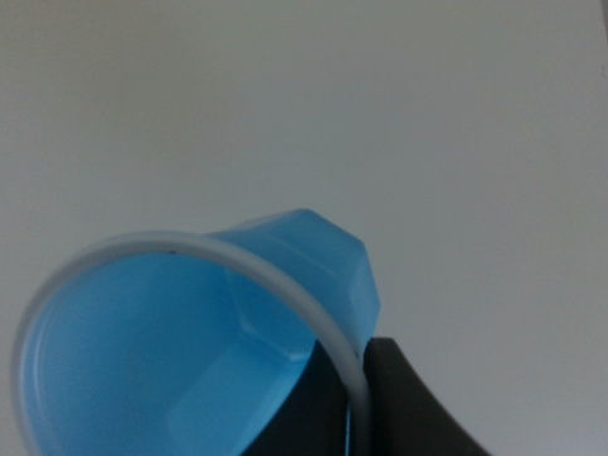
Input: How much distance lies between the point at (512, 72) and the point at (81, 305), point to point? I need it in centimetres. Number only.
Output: 17.9
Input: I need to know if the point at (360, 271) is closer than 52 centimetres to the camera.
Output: yes
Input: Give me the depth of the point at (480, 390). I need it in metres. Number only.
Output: 0.240
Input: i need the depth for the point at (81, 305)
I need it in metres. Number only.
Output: 0.188
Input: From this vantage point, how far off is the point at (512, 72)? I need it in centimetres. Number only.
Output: 22.3
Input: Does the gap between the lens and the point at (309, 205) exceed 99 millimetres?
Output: yes
